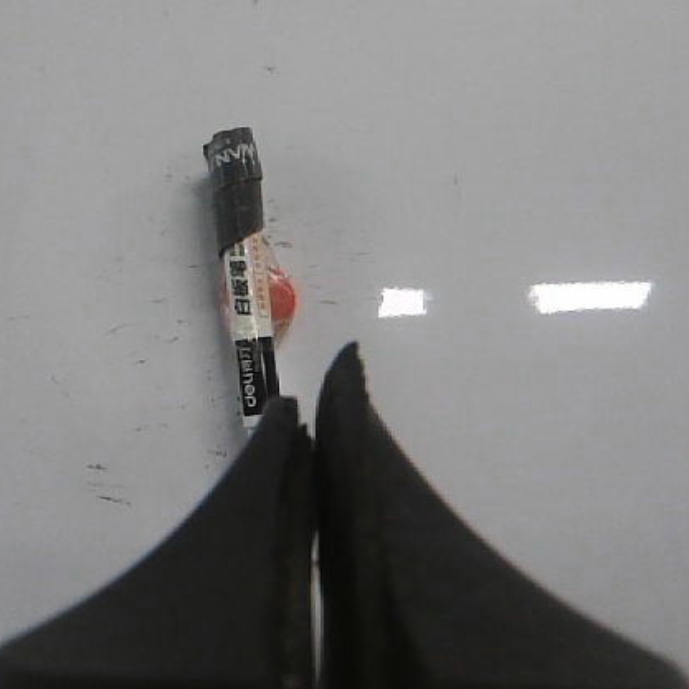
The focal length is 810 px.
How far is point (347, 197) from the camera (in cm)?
33.3
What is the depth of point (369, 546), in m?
0.079
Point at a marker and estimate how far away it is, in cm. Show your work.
Pixel: (230, 154)
Edge pixels: (225, 281), (268, 275)
Apparent size = √((268 - 225)² + (281 - 275)²) = 43 px
Actual size ≈ 1.6 cm
Depth = focal length × actual size / apparent size = 810 × 1.6 / 43 = 30.1 cm
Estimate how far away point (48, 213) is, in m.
0.333
